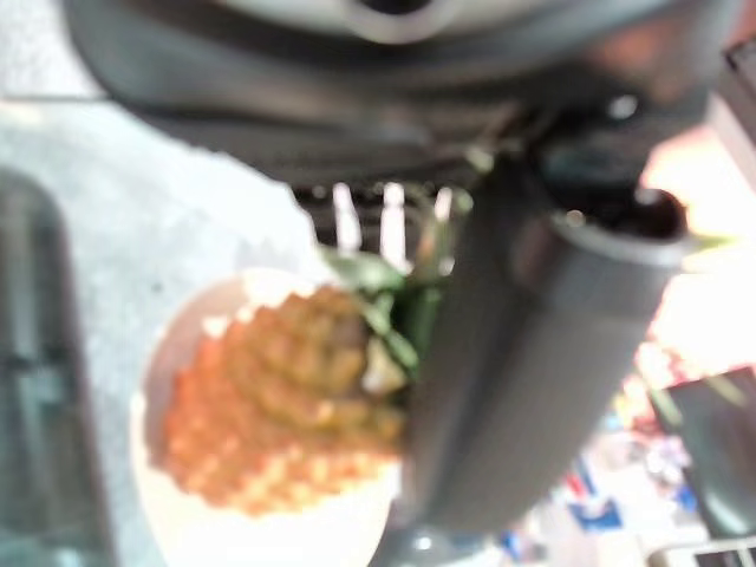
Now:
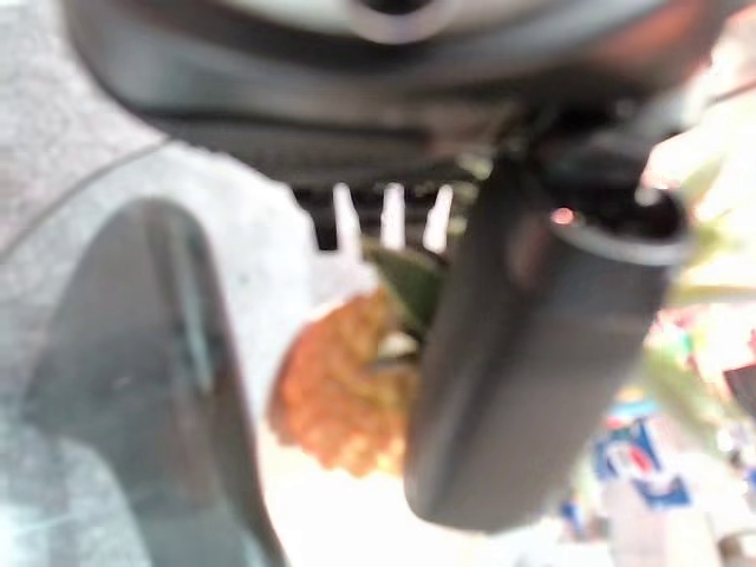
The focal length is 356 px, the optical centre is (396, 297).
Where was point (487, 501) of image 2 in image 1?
on the gripper
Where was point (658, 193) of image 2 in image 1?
on the gripper
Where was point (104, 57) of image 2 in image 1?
on the gripper
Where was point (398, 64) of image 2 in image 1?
on the gripper
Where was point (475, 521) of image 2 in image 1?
on the gripper
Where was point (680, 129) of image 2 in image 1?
on the gripper
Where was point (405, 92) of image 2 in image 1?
on the gripper
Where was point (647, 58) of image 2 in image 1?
on the gripper
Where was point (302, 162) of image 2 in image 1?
on the gripper
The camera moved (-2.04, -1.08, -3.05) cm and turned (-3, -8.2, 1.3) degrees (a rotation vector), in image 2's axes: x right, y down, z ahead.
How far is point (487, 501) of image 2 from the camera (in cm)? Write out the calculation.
In image 1: it moves with the camera, so can't triangulate
Depth ≈ 7.6 cm
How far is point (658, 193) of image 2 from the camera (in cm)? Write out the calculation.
In image 1: it moves with the camera, so can't triangulate
Depth ≈ 5.5 cm
